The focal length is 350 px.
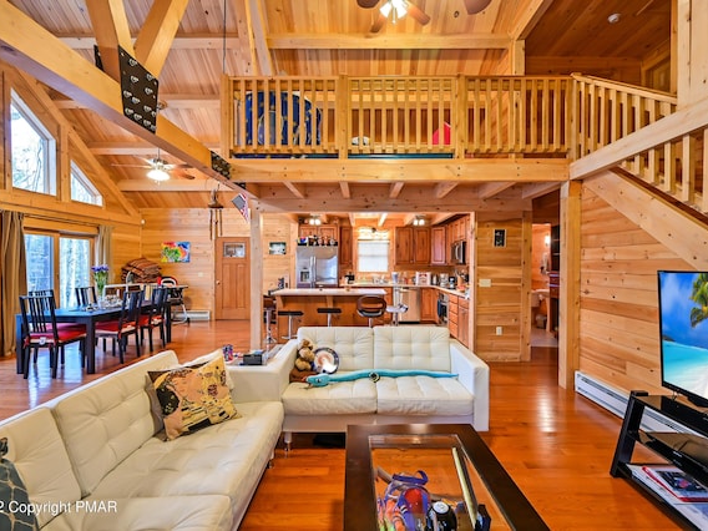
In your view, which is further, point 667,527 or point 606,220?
point 606,220

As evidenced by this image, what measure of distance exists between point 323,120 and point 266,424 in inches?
122

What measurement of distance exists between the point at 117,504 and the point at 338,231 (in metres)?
7.64

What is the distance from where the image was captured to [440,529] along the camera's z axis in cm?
138

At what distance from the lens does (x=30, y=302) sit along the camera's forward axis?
4.46 metres

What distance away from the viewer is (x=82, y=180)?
24.2 feet

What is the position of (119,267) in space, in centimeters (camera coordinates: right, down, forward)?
(-554, 5, 831)

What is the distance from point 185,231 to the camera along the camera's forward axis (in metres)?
9.03

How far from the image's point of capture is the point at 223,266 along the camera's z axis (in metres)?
9.08

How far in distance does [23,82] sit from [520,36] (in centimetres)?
778

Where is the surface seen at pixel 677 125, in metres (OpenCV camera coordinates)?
(2.38, -1.03, 2.54)

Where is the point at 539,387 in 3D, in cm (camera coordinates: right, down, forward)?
(215, 141, 403)

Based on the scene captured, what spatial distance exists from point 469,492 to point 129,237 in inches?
371

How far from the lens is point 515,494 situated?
4.93 feet

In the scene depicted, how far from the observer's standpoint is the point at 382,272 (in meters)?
9.34

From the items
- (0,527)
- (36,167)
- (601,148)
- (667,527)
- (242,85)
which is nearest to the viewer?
(0,527)

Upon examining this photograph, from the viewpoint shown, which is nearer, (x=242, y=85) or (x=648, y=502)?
(x=648, y=502)

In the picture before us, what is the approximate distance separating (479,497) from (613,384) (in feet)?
8.85

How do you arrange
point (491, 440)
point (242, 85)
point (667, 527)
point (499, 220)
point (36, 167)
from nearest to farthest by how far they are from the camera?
point (667, 527)
point (491, 440)
point (242, 85)
point (499, 220)
point (36, 167)

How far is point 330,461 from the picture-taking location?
2.57 metres

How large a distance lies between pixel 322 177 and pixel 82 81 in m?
2.42

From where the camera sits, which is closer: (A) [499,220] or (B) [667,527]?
(B) [667,527]

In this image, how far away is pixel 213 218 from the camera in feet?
28.4
